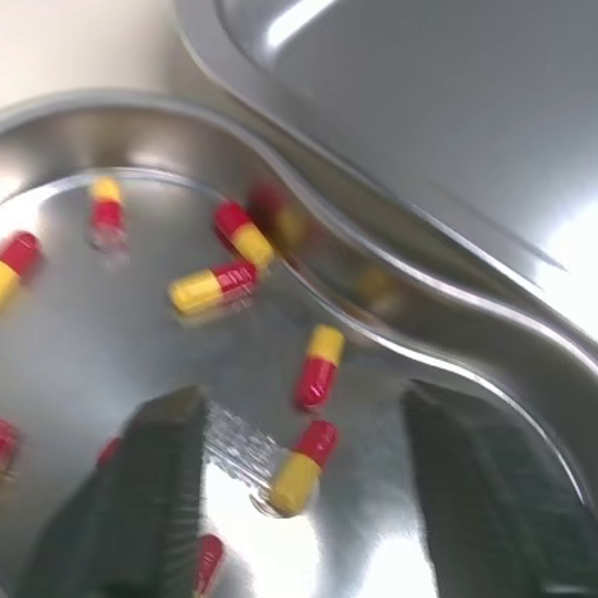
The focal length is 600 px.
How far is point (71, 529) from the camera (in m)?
0.07
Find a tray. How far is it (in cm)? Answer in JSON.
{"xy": [329, 580], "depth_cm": 12.2}
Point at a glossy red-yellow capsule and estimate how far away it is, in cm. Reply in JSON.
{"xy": [294, 484], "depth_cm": 12.6}
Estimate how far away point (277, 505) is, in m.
0.13
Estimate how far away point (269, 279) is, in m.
0.15
